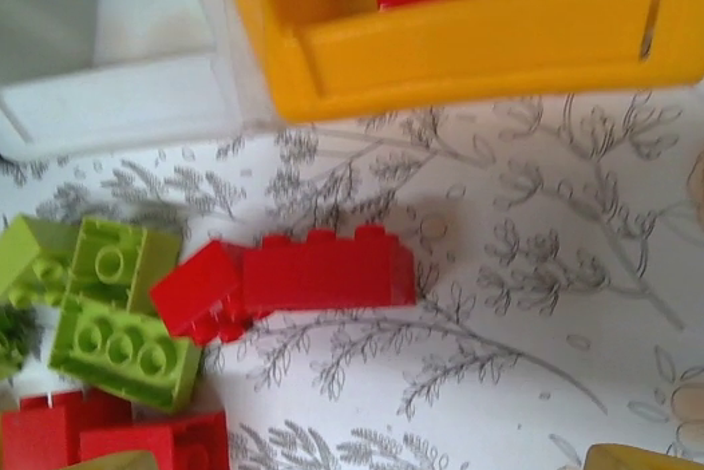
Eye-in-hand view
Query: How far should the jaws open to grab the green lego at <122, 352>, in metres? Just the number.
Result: 0.030
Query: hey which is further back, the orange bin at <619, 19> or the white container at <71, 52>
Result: white container
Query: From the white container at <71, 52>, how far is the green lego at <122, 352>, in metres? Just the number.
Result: 0.131
